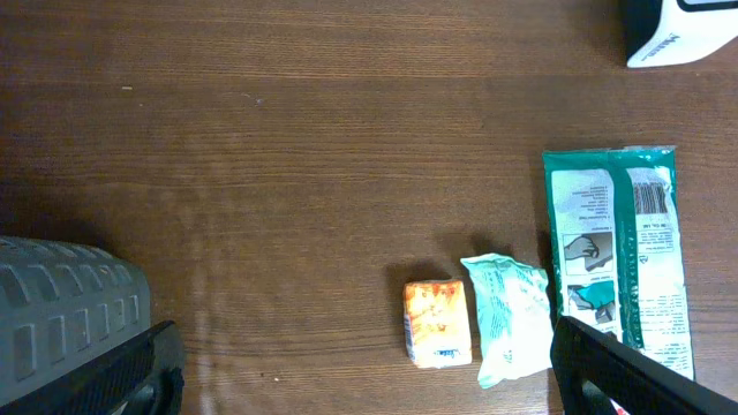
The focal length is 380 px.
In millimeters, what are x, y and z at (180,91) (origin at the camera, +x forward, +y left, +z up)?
(363, 185, 114)

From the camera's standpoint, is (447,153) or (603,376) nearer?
(603,376)

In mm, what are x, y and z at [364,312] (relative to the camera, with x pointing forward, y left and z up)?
(357, 5, -100)

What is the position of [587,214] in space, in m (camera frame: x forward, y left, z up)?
(0.356, -0.208, -0.006)

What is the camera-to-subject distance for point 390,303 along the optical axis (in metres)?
0.359

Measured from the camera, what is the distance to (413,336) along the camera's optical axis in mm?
336

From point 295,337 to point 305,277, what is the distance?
0.186 ft

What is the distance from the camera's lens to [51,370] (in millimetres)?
201

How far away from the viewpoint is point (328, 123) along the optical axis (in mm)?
369

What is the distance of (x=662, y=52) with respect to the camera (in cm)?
36.6

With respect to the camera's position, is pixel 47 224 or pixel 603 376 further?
pixel 47 224

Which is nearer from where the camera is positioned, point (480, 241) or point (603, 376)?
point (603, 376)

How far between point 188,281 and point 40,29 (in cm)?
28.5

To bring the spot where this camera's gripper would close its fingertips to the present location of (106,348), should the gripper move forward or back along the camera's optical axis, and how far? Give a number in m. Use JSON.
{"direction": "forward", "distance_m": 0.159}

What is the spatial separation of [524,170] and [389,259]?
0.164 m

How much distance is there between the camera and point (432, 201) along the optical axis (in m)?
0.369

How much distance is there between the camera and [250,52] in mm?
370

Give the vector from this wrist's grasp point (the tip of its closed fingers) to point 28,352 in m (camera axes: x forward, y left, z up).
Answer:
(0.091, 0.171, -0.039)

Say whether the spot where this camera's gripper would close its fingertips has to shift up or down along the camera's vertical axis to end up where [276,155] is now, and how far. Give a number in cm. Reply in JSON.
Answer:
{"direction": "up", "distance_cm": 8.5}

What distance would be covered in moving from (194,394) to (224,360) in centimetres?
4.1

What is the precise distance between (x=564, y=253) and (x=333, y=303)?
22.4 centimetres

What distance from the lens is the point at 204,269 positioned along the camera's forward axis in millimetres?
352

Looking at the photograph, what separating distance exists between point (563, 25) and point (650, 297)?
289 millimetres

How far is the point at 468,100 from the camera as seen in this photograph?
0.379 metres

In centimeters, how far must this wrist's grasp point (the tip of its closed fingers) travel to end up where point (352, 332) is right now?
27.4
